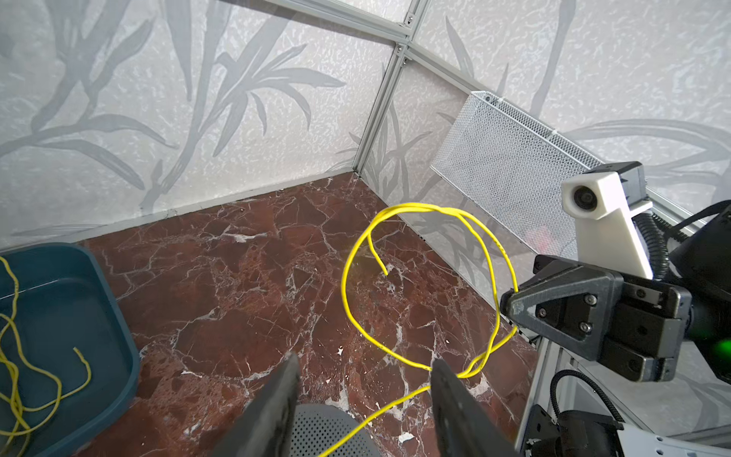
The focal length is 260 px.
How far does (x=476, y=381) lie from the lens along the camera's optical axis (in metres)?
0.51

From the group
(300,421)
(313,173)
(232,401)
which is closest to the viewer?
(300,421)

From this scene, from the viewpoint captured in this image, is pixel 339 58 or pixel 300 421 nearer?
pixel 300 421

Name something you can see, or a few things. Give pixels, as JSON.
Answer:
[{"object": "cable", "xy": [343, 285]}]

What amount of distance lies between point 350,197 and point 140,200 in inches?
18.87

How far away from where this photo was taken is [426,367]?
1.600ft

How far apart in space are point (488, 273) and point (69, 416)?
0.83 metres

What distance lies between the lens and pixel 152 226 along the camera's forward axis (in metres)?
0.48

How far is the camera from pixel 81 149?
38.6 cm

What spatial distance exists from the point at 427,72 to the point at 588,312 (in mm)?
666

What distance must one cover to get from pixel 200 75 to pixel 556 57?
0.68m

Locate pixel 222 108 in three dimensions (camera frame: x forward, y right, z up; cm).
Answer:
(49.2, -27.2, 21.4)

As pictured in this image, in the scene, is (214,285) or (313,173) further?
(313,173)

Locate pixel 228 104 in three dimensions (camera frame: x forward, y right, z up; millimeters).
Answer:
(495, -262, 221)

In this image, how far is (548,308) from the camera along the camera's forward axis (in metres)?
0.23

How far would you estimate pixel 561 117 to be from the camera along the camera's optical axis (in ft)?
1.77

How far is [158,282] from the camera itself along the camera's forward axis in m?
0.42

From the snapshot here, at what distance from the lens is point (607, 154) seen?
1.670ft
